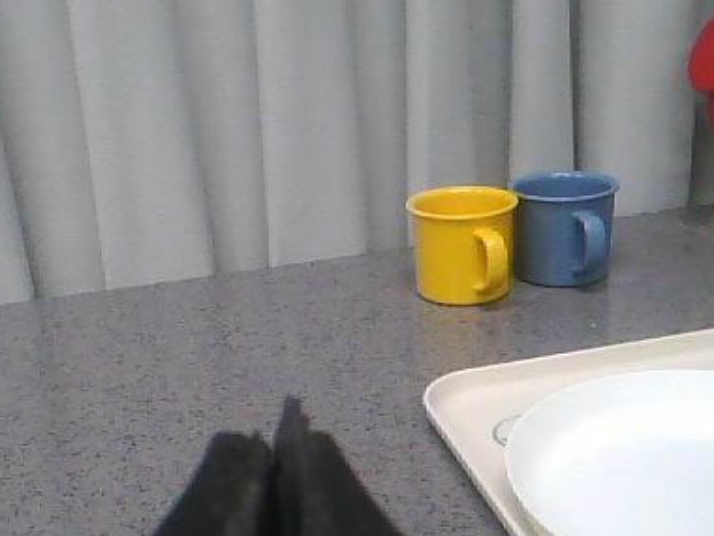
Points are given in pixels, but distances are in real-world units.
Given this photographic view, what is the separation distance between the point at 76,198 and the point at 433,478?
16.19 inches

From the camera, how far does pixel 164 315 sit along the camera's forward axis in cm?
68.9

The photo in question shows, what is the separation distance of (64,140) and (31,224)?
7.5cm

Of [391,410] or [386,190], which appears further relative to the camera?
[386,190]

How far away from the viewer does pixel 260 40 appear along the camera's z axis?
0.72 meters

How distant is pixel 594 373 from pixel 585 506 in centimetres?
13.8

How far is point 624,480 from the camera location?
44.6 centimetres

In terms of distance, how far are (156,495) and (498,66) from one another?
49.3 centimetres

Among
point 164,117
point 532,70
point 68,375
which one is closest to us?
point 68,375

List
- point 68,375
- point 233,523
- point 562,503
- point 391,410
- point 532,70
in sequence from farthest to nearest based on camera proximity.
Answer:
1. point 532,70
2. point 68,375
3. point 391,410
4. point 562,503
5. point 233,523

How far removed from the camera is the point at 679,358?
565 mm

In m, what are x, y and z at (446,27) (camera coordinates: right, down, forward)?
(0.070, -0.191, 0.750)

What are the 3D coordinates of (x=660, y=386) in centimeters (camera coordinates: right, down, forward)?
(16.0, 6.3, 50.5)

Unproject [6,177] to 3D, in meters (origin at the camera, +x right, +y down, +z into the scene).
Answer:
(-0.273, -0.071, 0.701)

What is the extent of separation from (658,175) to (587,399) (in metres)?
0.41

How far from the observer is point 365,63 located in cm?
76.1

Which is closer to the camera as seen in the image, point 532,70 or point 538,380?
point 538,380

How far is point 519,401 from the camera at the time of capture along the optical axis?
0.53 meters

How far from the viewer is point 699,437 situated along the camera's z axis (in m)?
0.48

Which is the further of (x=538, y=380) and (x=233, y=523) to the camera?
(x=538, y=380)

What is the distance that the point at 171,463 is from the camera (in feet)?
1.59

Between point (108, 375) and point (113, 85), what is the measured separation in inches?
9.26

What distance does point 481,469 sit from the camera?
18.13 inches
